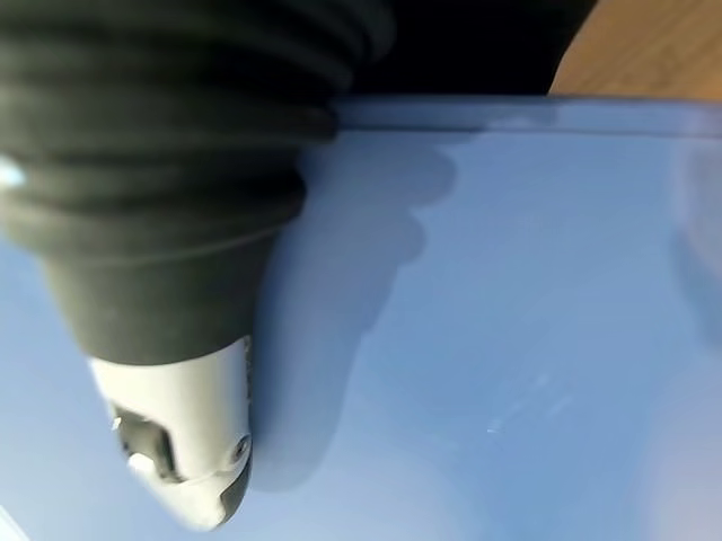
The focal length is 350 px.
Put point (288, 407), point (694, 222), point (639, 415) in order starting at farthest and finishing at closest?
point (288, 407), point (639, 415), point (694, 222)

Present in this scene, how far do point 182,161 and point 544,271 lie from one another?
0.098 meters

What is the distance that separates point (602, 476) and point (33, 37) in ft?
0.711

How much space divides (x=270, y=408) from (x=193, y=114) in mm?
116

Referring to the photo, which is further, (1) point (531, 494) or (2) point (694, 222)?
(1) point (531, 494)

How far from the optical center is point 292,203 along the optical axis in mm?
88

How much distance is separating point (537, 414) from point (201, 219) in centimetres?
11.8

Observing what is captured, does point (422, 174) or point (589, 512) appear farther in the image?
point (589, 512)

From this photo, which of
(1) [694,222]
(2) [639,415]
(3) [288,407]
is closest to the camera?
(1) [694,222]

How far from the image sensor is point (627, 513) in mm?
119

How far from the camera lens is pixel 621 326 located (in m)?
0.102

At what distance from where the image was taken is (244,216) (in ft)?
0.292

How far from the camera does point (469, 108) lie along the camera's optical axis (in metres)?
0.079

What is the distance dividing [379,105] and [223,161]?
1.71 inches

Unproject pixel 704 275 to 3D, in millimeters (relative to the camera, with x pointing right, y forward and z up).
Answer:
(79, 78, 2)

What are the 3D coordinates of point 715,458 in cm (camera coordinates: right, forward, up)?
(11.9, 11.2, -5.6)

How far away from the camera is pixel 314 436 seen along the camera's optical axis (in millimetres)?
154

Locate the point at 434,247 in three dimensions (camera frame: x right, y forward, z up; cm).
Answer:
(2.2, 8.8, 1.0)

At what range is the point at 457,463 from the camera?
14.6cm

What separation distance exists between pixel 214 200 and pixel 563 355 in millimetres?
112

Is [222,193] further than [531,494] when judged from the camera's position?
No

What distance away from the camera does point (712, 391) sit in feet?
0.304

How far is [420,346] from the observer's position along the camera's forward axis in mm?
96
